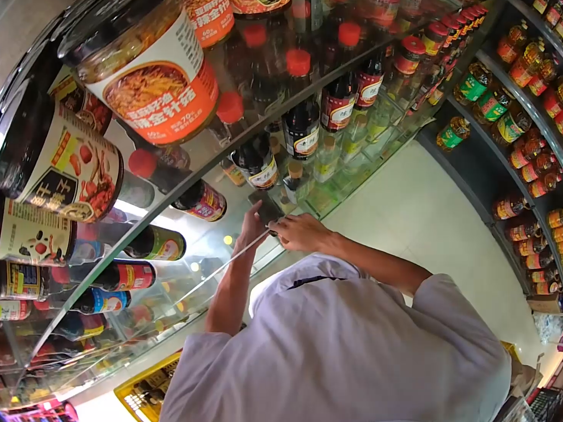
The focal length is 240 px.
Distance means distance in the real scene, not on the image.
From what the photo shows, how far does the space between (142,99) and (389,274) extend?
479mm

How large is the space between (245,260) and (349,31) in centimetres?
50.1

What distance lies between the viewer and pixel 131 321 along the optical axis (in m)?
0.639

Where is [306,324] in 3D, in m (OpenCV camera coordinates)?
(0.034, 0.160, 0.300)

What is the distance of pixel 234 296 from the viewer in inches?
18.59

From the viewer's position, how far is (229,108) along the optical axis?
22.5cm

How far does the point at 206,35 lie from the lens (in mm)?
138

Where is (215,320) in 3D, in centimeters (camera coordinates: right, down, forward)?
(-12.9, 21.8, 41.6)

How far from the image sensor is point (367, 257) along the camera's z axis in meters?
0.448

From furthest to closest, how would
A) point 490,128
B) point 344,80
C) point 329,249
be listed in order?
point 490,128
point 329,249
point 344,80

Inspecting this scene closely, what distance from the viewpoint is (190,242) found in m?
1.024

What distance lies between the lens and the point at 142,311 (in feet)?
2.276

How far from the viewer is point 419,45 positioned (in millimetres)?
368

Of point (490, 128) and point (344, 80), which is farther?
point (490, 128)

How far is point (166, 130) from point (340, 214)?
1468 mm

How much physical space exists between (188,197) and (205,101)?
8.60 inches

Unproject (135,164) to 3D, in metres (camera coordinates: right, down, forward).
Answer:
(-0.161, -0.047, 0.219)

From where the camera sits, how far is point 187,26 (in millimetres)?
89

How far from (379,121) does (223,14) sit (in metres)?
0.624

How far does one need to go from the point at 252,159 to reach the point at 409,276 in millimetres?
375

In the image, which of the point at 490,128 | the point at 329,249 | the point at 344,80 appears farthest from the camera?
the point at 490,128

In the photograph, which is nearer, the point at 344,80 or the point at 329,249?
the point at 344,80
